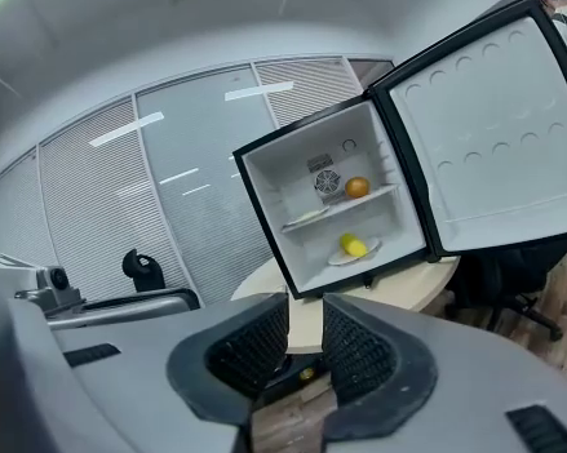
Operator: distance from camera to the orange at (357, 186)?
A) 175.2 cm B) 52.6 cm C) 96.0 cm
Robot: B
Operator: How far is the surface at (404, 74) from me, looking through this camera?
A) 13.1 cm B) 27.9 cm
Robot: B
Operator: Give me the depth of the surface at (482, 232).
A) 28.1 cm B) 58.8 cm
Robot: A
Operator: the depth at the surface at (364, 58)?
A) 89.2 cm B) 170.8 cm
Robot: B
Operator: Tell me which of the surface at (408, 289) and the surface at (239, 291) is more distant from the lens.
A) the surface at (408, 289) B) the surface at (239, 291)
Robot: B
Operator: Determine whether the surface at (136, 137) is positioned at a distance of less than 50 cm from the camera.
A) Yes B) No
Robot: B
